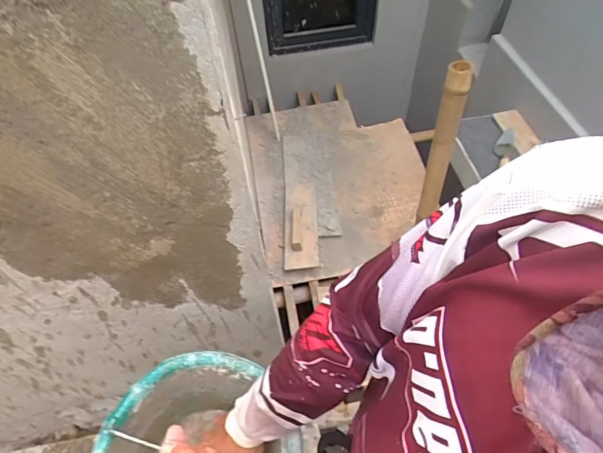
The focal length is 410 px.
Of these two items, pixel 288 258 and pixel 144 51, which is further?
pixel 288 258

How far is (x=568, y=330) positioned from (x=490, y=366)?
0.180 feet

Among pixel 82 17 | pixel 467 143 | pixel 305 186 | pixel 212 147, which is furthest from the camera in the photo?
pixel 305 186

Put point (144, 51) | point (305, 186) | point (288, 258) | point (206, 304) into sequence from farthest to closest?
point (305, 186), point (288, 258), point (206, 304), point (144, 51)

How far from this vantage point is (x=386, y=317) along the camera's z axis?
38.3 cm

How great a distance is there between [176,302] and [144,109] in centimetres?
46.5

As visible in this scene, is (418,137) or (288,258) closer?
(288,258)

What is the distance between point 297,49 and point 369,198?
1015 millimetres

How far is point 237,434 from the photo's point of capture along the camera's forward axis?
21.23 inches

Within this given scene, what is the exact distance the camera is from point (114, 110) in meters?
0.442

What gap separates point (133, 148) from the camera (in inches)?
19.25

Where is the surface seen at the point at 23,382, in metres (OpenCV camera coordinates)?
(-0.661, 0.370, 0.965)

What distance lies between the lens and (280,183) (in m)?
2.020

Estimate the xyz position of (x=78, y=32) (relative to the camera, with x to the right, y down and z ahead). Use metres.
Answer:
(-0.204, -0.177, 0.372)

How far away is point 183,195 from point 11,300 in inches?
14.97

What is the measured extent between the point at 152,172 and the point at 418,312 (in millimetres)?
375

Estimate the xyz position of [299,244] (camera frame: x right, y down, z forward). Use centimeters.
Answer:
(-1.0, 7.7, 173.5)

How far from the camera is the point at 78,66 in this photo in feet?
1.300

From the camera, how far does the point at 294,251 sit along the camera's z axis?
1717mm

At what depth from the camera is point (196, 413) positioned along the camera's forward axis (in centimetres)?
68.6

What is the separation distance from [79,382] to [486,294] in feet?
3.659

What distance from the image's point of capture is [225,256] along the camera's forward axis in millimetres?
718

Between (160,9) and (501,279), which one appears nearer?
(501,279)
